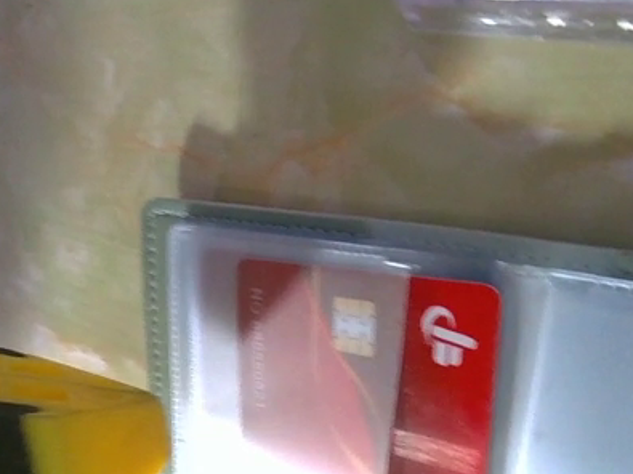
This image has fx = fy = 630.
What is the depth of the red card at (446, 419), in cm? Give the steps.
Real size: about 1.8 cm
Edges: (395, 415), (490, 423)
Apparent size = sqrt((490 - 395)^2 + (423 - 415)^2) = 95 px
Depth = focal length * real size / apparent size = 630 * 1.8 / 95 = 11.9 cm
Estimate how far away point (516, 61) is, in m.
0.102
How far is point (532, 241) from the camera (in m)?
0.106
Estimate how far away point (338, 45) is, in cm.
11.9
